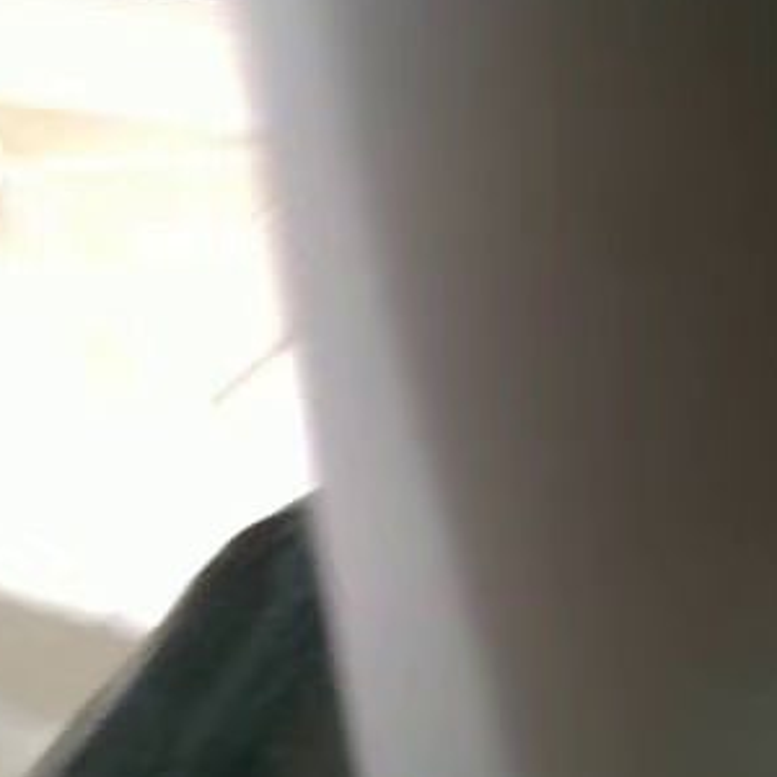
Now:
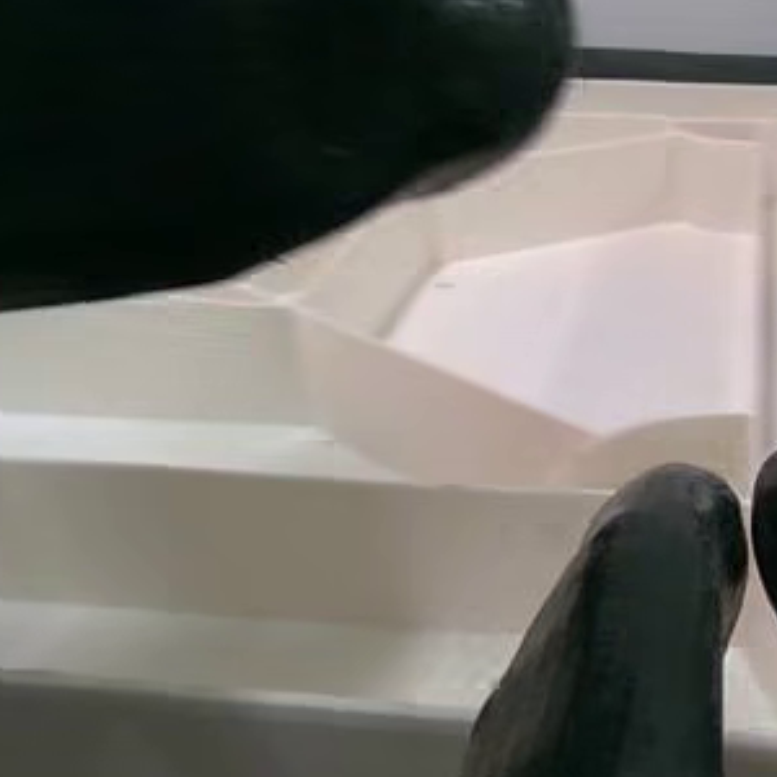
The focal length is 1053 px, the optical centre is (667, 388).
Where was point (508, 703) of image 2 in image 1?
on the gripper
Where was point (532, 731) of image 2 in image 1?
on the gripper
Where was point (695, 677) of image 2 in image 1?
on the gripper
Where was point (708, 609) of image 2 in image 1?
on the gripper
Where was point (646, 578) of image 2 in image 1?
on the gripper
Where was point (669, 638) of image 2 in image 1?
on the gripper
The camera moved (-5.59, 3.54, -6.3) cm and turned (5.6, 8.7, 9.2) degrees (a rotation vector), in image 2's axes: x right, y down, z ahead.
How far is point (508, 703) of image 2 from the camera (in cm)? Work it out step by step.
Same point in image 1: it moves with the camera, so can't triangulate
Depth by eye ≈ 6.9 cm
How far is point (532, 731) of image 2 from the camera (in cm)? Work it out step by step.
Same point in image 1: it moves with the camera, so can't triangulate
Depth by eye ≈ 6.3 cm
